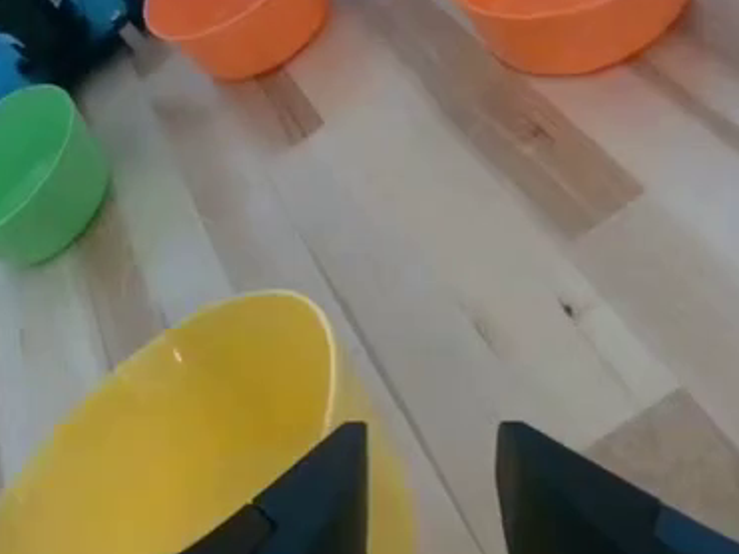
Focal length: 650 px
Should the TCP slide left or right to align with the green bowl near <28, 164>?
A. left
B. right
A
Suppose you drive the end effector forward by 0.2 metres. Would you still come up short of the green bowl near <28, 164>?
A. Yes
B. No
A
